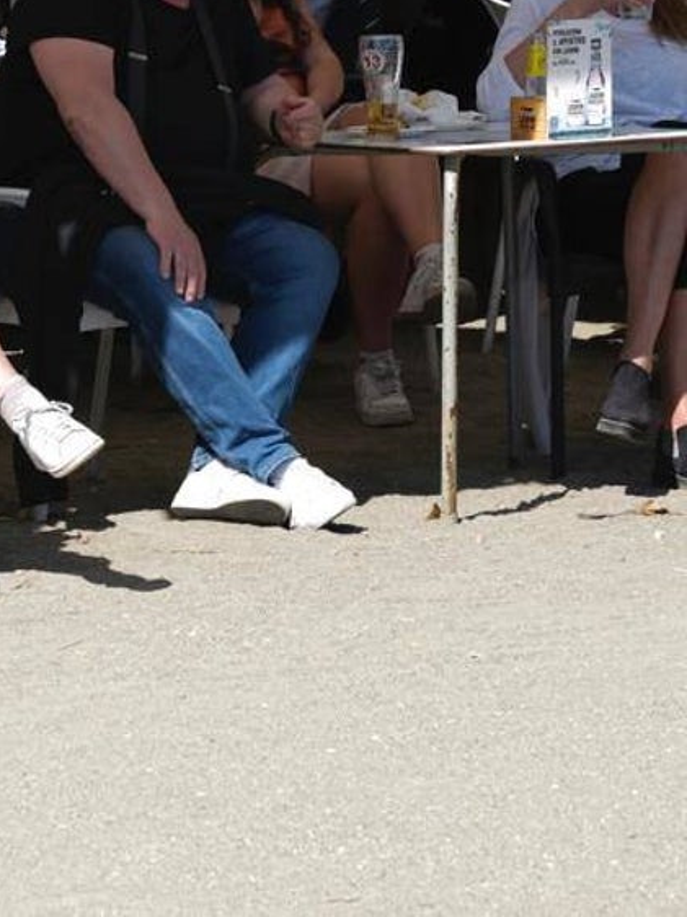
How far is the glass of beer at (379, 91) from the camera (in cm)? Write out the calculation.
Endpoints: (382, 33), (382, 135)
Physical size ≈ 19.5 cm
Size in the image = 135 - 33 = 102 px
Focal length ≈ 6620 px
Depth = focal length * physical size / size in the image = 6620 * 19.5 / 102 = 1265.6 cm
